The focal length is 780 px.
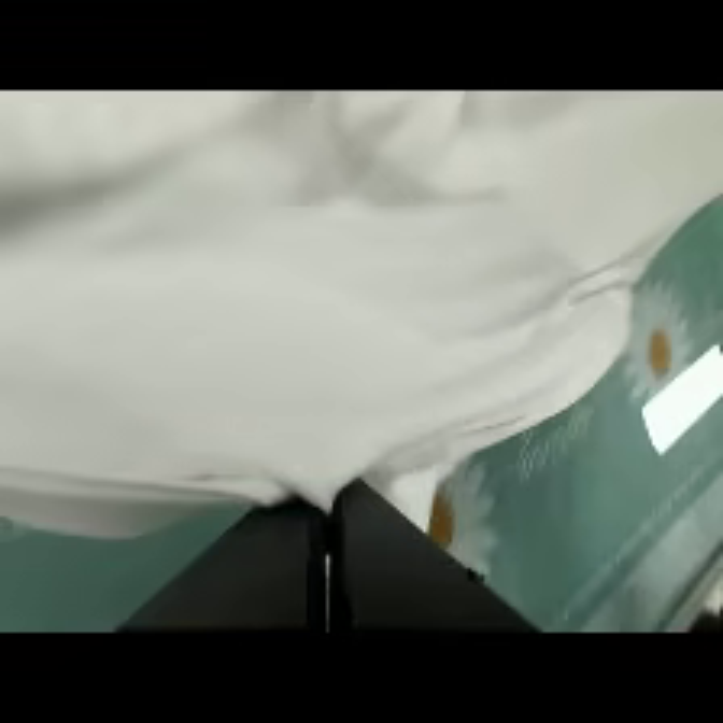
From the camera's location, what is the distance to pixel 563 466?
0.551 m

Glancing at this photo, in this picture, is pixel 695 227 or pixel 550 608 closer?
pixel 550 608

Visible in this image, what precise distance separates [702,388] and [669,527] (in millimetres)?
137

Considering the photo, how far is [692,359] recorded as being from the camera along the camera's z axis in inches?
27.16

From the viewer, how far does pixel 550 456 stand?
0.542 m

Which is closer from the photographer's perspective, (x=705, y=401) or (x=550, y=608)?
(x=550, y=608)

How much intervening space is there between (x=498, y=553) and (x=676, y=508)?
9.43 inches

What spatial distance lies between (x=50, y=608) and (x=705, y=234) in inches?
25.73

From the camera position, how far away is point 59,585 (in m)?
0.311

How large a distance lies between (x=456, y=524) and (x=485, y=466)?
44 millimetres

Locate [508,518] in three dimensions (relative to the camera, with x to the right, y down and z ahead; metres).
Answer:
(0.112, 0.094, 0.508)

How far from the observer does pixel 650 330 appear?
0.644m

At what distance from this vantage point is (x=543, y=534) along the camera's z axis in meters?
0.532

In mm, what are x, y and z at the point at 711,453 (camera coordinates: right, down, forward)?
(340, 72, 703)

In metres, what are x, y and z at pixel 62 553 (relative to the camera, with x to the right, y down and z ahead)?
(-0.110, 0.072, 0.312)

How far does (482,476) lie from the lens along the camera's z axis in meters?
0.494

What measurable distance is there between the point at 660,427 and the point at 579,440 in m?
0.121

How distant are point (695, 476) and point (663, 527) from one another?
2.86 inches

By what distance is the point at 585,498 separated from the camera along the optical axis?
568 millimetres

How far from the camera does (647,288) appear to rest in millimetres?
646
